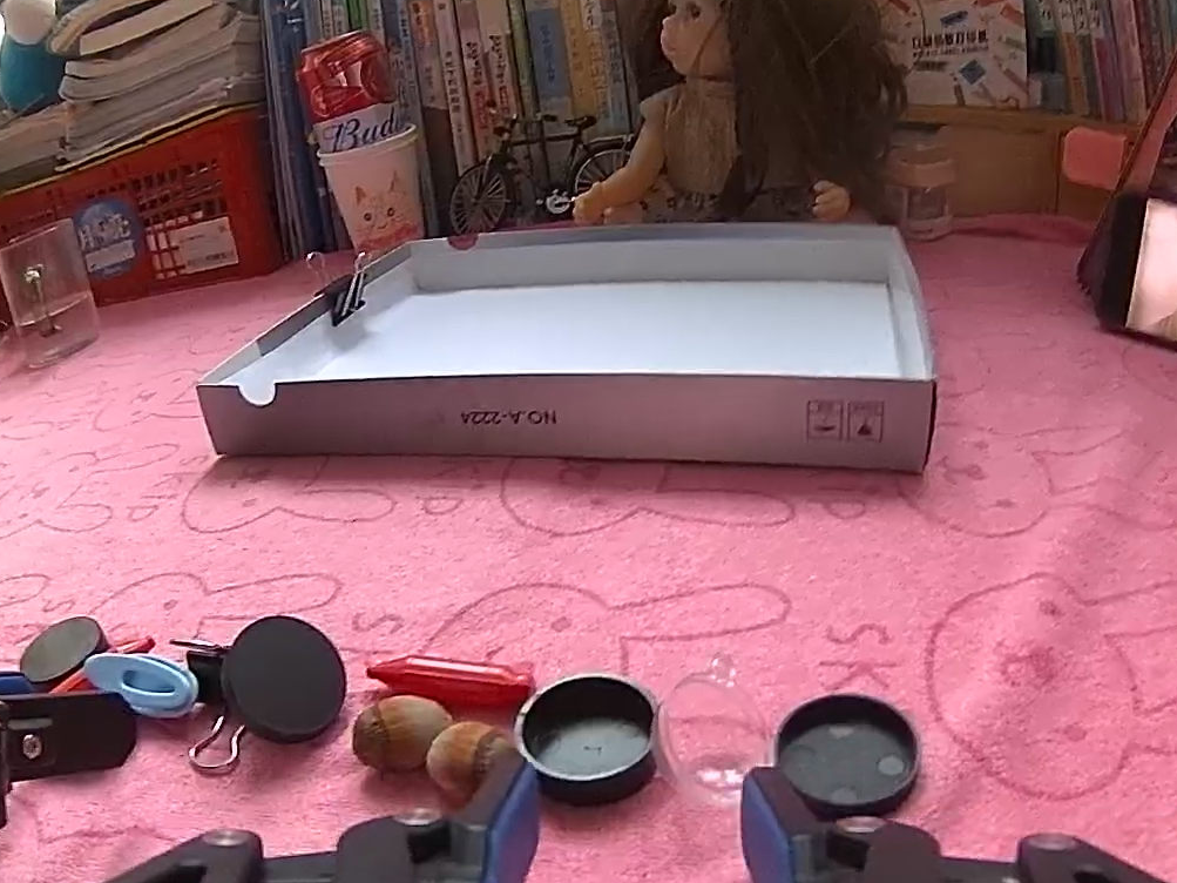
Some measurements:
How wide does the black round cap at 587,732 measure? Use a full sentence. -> Width-wise, the black round cap at 587,732 comes in at 3.2 centimeters.
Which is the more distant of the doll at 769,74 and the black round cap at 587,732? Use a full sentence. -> In this photo, of the doll at 769,74 and the black round cap at 587,732, the more distant one is the doll.
